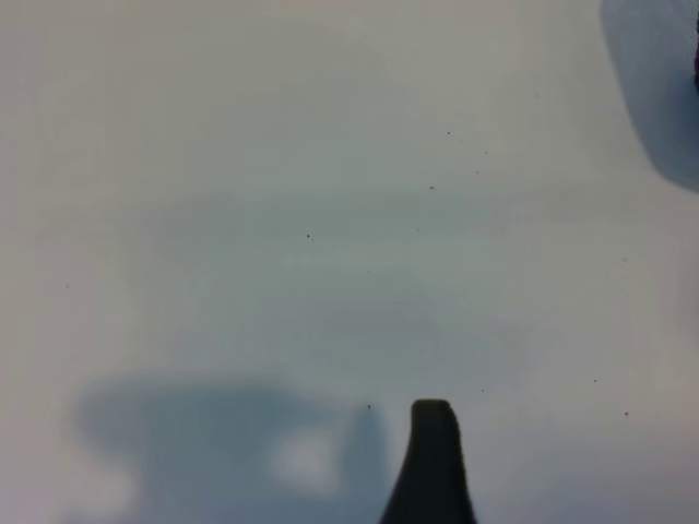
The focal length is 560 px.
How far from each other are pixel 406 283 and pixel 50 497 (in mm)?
211

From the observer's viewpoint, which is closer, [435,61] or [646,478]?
[646,478]

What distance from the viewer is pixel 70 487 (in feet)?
0.912

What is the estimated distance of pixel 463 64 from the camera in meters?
0.410

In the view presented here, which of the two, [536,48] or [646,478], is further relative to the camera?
[536,48]

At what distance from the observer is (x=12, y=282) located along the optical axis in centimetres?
33.1

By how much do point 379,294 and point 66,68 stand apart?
0.931 feet

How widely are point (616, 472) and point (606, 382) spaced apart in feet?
0.146

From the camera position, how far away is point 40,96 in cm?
39.6

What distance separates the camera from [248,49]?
41.7 centimetres

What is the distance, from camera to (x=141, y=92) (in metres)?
0.398

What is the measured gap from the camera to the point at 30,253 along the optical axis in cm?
34.0

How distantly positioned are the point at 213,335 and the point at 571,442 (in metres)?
0.196

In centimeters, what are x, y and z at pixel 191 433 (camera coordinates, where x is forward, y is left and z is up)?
(29.0, 8.4, -9.5)

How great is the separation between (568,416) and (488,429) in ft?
0.138

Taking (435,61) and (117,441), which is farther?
(435,61)

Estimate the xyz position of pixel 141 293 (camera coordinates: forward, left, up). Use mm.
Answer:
(327, 124, -26)

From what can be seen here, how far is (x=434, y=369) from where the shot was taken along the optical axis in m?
0.304

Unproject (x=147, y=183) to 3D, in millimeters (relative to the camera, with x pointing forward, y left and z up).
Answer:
(363, 133, 41)

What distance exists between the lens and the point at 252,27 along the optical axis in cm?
42.9

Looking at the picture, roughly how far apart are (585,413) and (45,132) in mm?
376
